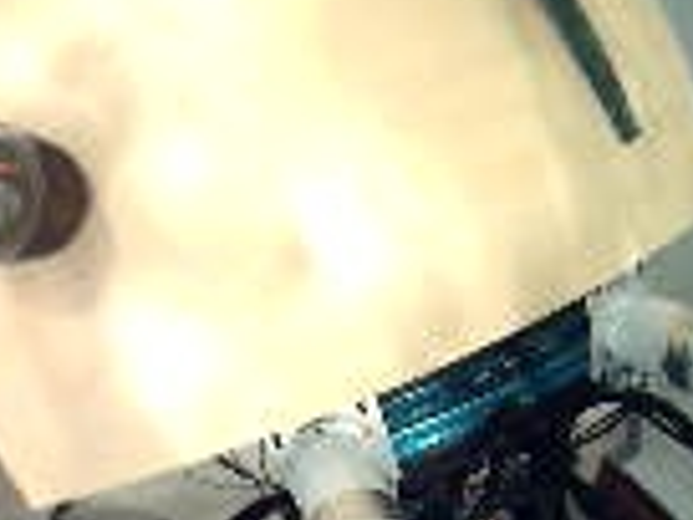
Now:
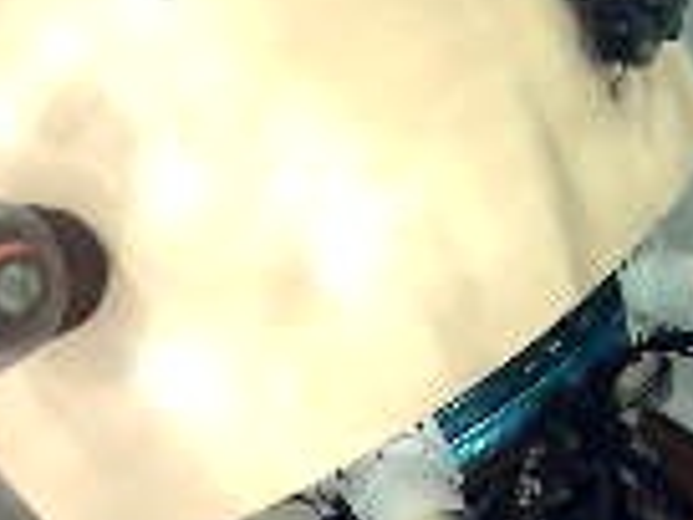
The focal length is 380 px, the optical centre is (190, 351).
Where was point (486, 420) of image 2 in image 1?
[432, 419]
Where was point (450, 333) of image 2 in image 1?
[415, 318]
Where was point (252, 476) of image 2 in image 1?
[193, 428]
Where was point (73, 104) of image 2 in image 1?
[88, 52]
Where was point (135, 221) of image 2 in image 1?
[125, 170]
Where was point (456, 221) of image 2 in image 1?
[425, 218]
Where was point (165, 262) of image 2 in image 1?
[144, 208]
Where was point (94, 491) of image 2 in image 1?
[43, 420]
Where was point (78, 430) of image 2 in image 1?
[38, 357]
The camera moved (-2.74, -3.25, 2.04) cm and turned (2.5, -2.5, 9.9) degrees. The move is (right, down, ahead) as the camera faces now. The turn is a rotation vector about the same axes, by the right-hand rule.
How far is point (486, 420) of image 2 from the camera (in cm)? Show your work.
In image 1: (432, 419)
Lens distortion: too large to triangulate
Estimated depth: about 39.2 cm
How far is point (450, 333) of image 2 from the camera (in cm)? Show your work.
In image 1: (415, 318)
Lens distortion: too large to triangulate
Estimated depth: about 31.7 cm
